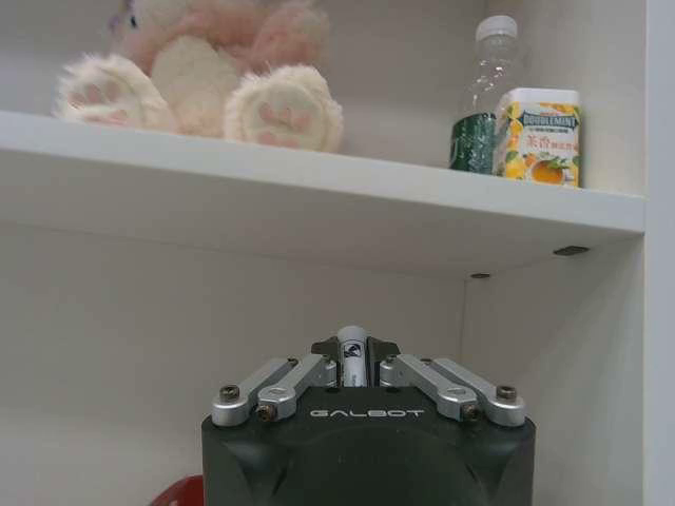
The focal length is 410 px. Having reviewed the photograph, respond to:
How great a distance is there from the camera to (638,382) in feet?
0.605

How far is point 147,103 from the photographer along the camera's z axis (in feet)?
0.808

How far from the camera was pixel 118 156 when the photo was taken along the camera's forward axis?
188 millimetres

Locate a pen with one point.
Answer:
[353,364]

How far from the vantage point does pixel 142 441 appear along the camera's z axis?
393 millimetres

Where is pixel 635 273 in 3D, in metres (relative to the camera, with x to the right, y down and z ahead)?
(0.144, 0.008, 0.194)

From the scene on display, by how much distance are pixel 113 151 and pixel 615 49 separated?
0.272 metres

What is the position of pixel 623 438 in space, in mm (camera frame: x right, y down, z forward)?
(135, 84, 189)

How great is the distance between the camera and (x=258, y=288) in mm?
417

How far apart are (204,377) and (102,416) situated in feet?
0.335

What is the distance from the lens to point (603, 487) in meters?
0.197

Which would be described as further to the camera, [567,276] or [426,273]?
[426,273]

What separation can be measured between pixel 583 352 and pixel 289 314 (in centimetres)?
26.2

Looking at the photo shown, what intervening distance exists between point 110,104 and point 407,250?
0.213 metres

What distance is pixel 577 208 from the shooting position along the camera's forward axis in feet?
0.629

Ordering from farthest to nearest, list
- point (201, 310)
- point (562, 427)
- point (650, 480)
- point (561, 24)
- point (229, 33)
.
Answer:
point (201, 310) > point (229, 33) > point (561, 24) > point (562, 427) > point (650, 480)

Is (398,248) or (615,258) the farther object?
(398,248)

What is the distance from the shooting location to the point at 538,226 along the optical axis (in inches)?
8.01
